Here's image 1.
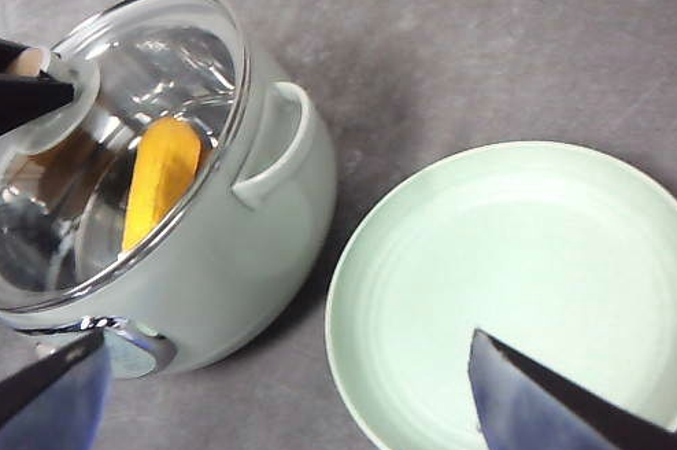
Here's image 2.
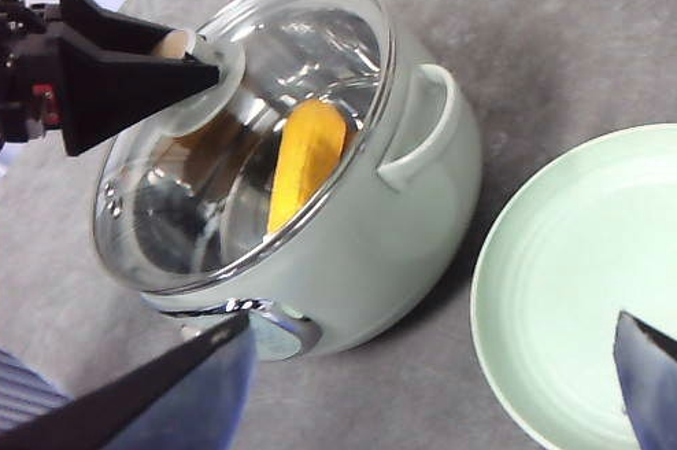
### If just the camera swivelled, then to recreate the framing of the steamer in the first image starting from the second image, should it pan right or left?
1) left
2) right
2

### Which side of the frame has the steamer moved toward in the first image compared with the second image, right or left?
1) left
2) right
1

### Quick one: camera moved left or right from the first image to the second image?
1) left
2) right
1

